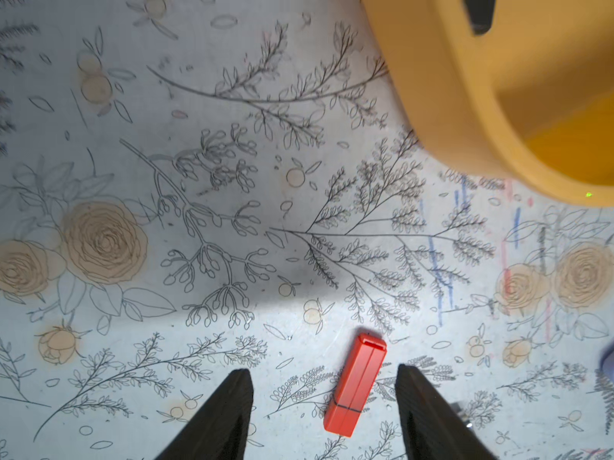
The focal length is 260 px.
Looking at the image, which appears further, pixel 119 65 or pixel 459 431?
pixel 119 65

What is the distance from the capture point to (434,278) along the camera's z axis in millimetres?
141

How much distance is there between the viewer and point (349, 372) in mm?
141

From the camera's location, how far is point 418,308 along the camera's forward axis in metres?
0.143

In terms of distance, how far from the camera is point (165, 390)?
143 millimetres

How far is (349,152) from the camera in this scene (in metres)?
0.127

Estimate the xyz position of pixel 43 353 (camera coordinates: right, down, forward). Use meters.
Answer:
(-0.132, 0.058, 0.136)

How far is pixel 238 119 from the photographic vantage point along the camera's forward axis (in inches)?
4.81

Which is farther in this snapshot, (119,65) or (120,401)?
(120,401)

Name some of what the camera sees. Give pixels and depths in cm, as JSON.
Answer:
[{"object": "red flash drive", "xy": [353, 386], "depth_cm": 14.2}]

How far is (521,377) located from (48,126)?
0.280 meters

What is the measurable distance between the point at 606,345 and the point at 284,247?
8.28 inches

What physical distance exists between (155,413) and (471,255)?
7.53 inches

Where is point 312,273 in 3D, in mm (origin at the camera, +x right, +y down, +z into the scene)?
(3, 22, 137)

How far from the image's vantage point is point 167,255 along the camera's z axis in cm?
13.1

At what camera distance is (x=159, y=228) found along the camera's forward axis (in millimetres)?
129

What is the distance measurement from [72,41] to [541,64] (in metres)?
0.213

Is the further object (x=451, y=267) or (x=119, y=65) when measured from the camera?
(x=451, y=267)
